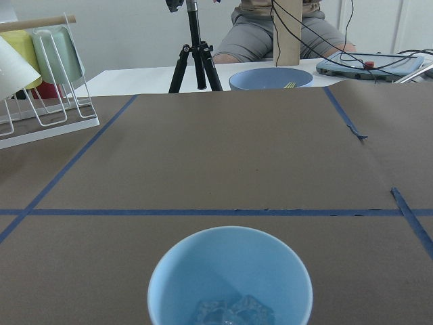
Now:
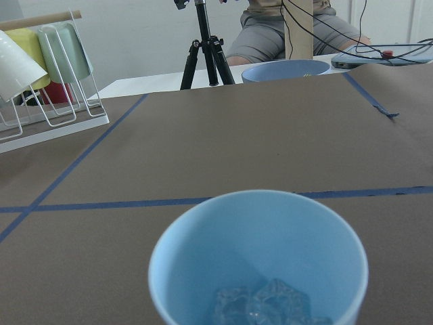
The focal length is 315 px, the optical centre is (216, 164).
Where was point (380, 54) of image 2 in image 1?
[362, 64]
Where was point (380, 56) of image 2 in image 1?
[362, 66]
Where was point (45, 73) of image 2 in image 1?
[39, 76]
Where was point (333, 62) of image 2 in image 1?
[318, 68]
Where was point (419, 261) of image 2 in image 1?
[365, 278]
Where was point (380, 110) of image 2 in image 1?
[352, 130]
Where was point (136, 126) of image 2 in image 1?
[125, 130]
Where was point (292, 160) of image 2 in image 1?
[269, 176]
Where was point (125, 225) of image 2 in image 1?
[116, 233]
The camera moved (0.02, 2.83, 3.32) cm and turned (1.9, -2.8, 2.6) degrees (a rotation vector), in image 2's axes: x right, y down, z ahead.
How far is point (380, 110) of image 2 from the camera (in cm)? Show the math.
In image 1: (352, 130)
Lens distortion: small
With the camera's turn undone = (352, 130) rotated by (-1.9, 2.8, -2.6) degrees = (369, 133)
Shift in y = 133 − 110 = 23 px
Pixels from centre = 133 − 164 = -31 px
Depth = (focal length × move down − pixels from centre × move ahead) / shift = (315 × 2.83 − (-31) × 3.32) / 23 = (891.45 − (-102.92)) / 23 = 994.37 / 23 = 43.2 cm
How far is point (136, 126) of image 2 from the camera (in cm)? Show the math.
In image 1: (125, 130)
Lens distortion: small
With the camera's turn undone = (125, 130) rotated by (-1.9, 2.8, -2.6) degrees = (141, 145)
Shift in y = 145 − 126 = 19 px
Pixels from centre = 145 − 164 = -19 px
Depth = (focal length × move down − pixels from centre × move ahead) / shift = (315 × 2.83 − (-19) × 3.32) / 19 = (891.45 − (-63.08)) / 19 = 954.53 / 19 = 50.2 cm
